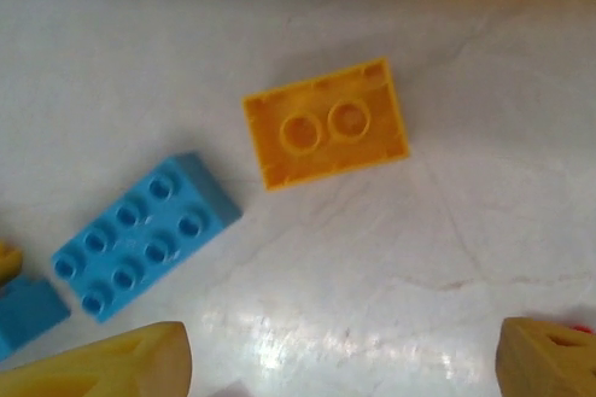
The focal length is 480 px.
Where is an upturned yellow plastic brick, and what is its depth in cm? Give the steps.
Position in the image: (326, 122)
Edge pixels: (253, 144), (398, 106)
Apparent size = sqrt((398 - 253)^2 + (144 - 106)^2) = 150 px
Real size ≈ 4.7 cm
Distance = focal length * real size / apparent size = 480 * 4.7 / 150 = 15.0 cm
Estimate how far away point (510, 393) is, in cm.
8.7
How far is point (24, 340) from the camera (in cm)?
17.2
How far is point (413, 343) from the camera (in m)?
0.177
